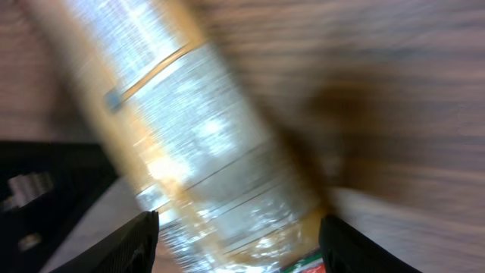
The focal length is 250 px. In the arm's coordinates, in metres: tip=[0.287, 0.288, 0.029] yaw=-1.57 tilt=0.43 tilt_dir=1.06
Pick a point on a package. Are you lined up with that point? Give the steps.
Package: at (208, 165)
Spot straight below the gripper: (253, 205)
Error right in the image ~ -0.021 m
Error up in the image ~ 0.016 m
Image right, in the arm's axes = (cos(yaw), sin(yaw)) = (cos(-1.57), sin(-1.57)) = (0.001, -1.000)
Image up, in the arm's axes = (-sin(yaw), cos(yaw)) = (1.000, 0.001)
Move = error right * image right + error up * image up = -0.021 * (0.001, -1.000) + 0.016 * (1.000, 0.001) = (0.016, 0.021) m
Target = tip + move = (0.287, 0.288) + (0.016, 0.021) = (0.303, 0.309) m
Length of the move = sqrt(0.016**2 + 0.021**2) = 0.026 m
Lined up (within 0.02 m)? 0.026 >= 0.02, so no
